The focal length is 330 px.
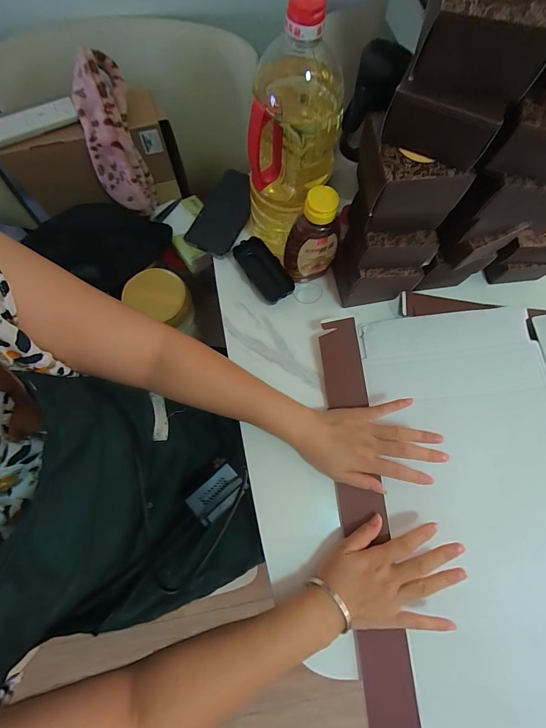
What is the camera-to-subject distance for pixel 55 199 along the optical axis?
61.5 centimetres

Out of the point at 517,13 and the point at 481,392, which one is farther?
the point at 481,392

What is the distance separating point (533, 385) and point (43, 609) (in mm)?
606

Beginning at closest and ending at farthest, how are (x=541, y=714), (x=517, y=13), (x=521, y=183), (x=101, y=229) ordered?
(x=517, y=13) → (x=521, y=183) → (x=541, y=714) → (x=101, y=229)

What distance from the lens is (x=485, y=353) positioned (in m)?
0.48

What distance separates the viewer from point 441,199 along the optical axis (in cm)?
33.8

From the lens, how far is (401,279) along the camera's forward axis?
1.464ft

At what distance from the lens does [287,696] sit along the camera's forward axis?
3.208 ft

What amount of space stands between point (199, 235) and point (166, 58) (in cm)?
37.1

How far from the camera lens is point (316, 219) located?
0.40m

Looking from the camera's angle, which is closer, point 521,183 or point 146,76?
point 521,183

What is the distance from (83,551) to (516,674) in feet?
1.79

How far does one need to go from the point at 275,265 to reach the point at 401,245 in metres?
0.20

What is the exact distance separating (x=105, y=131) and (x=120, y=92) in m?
0.08

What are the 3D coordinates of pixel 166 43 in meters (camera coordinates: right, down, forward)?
(-0.190, -0.572, 0.591)

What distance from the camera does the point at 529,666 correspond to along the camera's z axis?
0.42 meters

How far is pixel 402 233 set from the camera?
0.40 meters

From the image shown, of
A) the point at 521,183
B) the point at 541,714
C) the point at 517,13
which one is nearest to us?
the point at 517,13

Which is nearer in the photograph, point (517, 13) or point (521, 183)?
point (517, 13)

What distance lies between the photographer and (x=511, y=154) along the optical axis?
11.63 inches

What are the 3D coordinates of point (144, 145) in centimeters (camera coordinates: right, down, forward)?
(-22.3, -37.9, 57.4)

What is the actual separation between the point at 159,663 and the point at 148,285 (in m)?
0.55

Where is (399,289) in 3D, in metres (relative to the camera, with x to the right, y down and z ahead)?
(0.183, -0.107, 0.479)
